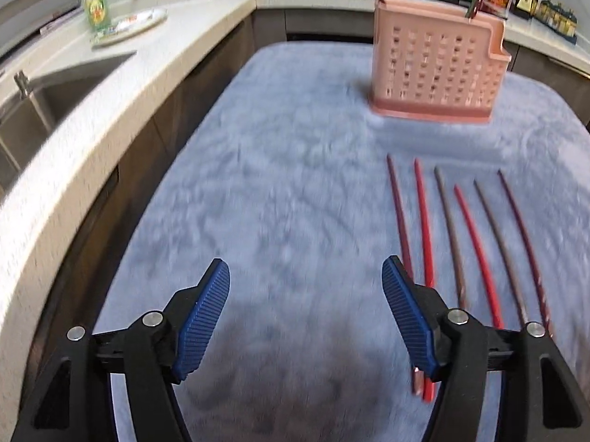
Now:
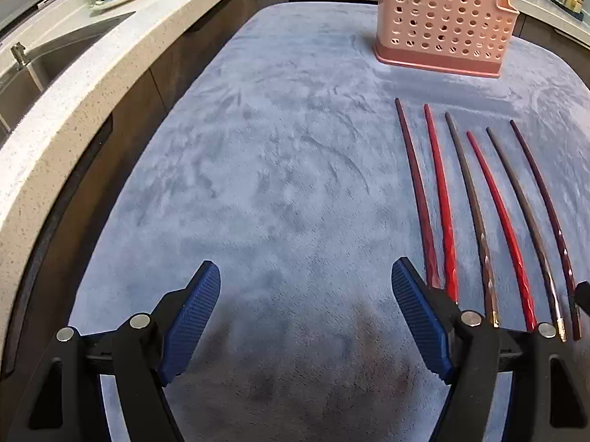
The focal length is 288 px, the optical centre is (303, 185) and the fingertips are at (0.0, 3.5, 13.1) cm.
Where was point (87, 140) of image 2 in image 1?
[95, 193]
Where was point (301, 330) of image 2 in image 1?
[297, 376]
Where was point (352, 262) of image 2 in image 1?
[343, 317]
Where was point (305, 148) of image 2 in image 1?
[301, 209]
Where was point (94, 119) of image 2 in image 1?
[101, 172]
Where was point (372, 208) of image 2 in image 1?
[362, 267]
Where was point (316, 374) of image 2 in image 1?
[310, 412]
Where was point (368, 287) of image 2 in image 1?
[356, 338]
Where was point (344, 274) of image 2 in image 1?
[335, 327]
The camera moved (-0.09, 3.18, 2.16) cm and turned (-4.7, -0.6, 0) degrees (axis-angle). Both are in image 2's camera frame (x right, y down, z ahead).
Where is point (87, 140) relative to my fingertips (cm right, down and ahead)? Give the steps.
In image 1: (95, 193)
Lens distortion: too large to triangulate
Depth ≈ 22.0 cm
Right of the camera ≈ -21.2 cm
Down from the camera ≈ -4.4 cm
From the fingertips = (right, down, depth) - fingertips = (-21.2, -4.4, 22.0) - (0.0, 3.5, 13.1) = (-21.2, -7.9, 8.9) cm
If I closed now, would that point be between the fingertips? no
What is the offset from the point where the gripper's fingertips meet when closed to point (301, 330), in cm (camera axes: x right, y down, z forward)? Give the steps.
In image 1: (297, 376)
Lens distortion: too large to triangulate
Depth ≈ 15.7 cm
Right of the camera ≈ -0.2 cm
Down from the camera ≈ 8.8 cm
From the fingertips = (right, down, depth) - fingertips = (-0.2, 8.8, 15.7) - (0.0, 3.5, 13.1) = (-0.2, 5.3, 2.6) cm
If I closed now, would that point be between the fingertips? no
